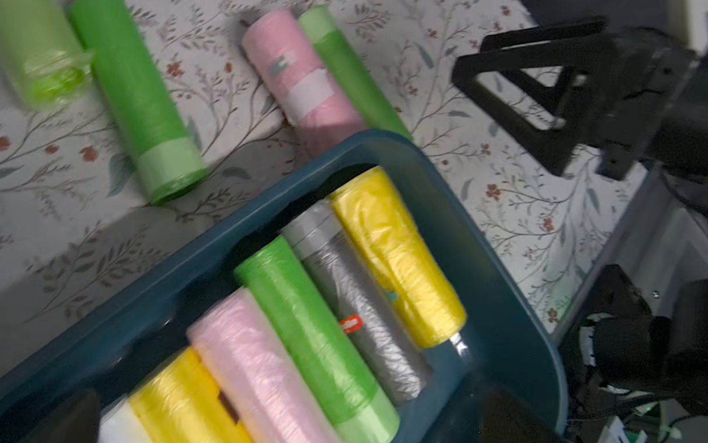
(1) What distance separates pixel column 393, row 45 from the camera?
Solution: 426 millimetres
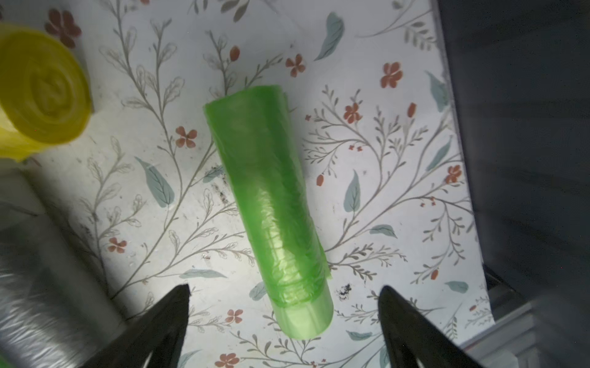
(2) What distance separates pixel column 72, row 130 from the camera?
Solution: 109 millimetres
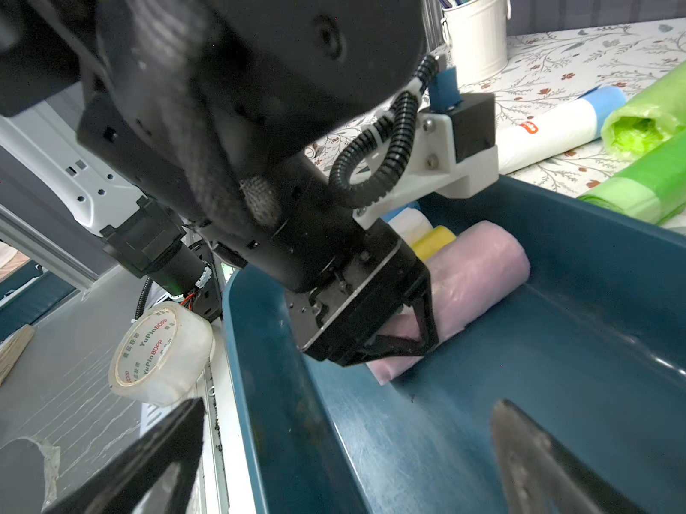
(3) What distance separates pixel column 586, row 243 from the camera?
Solution: 181 millimetres
